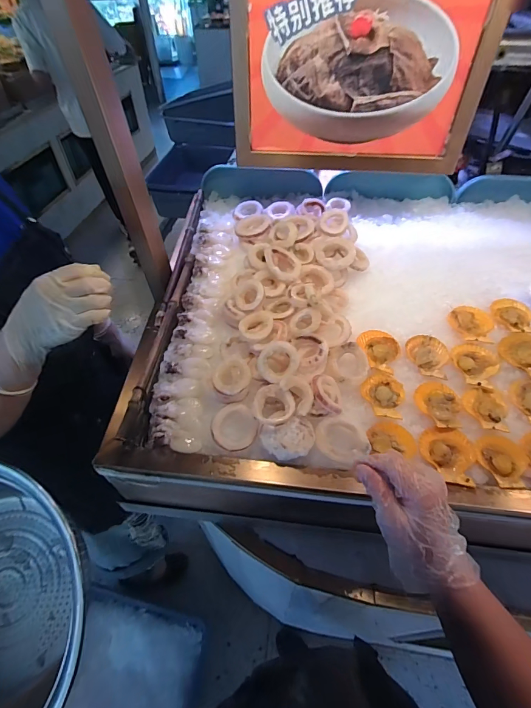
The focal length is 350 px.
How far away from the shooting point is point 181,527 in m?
1.229

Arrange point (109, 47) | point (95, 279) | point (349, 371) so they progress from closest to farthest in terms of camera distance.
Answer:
point (95, 279) < point (349, 371) < point (109, 47)

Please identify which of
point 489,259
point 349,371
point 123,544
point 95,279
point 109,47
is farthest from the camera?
point 109,47

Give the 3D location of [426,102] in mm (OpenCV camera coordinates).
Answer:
(230, -361, 495)

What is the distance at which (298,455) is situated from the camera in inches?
16.91

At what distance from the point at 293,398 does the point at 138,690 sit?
113.4 centimetres

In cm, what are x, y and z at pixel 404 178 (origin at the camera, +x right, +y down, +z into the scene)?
(26.7, -33.7, 66.1)

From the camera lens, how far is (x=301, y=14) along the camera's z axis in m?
0.442

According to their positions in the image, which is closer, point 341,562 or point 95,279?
point 95,279

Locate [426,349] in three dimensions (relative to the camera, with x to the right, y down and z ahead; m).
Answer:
(0.238, -0.007, 0.511)

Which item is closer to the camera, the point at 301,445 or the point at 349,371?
the point at 301,445

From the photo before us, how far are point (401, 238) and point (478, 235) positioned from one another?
0.131 m

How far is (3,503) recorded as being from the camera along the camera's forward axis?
448 millimetres

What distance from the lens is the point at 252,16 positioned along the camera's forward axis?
0.449 meters

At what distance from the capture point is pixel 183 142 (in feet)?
6.123

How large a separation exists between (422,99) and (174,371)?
0.530m

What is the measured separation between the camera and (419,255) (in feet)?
2.032

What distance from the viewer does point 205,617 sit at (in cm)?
115.3

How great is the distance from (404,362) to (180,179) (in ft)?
5.332

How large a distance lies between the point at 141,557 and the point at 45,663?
0.740 metres

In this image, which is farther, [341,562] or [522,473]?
[341,562]

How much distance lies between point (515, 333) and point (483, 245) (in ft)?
0.614

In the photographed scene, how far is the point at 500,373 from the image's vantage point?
0.498 m
